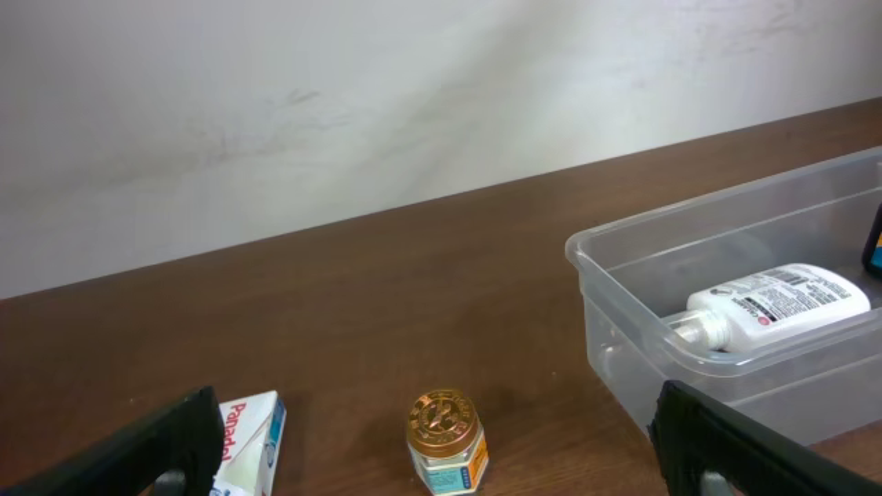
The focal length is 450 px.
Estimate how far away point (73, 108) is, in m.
0.507
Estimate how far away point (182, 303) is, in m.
0.502
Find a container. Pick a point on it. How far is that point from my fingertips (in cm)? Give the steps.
Where the fingertips would meet: pixel (438, 407), depth ≈ 9.5 cm
Container: pixel (445, 429), depth ≈ 23.6 cm
Forward = object depth - fingertip depth = 23.6 - 9.5 = 14.1 cm
Right of the fingertips ≈ 0.3 cm
Down from the fingertips ≈ 6.2 cm
Distance = √(forward² + right² + down²) = √(14.1² + 0.3² + 6.2²) = 15.4 cm
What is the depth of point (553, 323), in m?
0.371
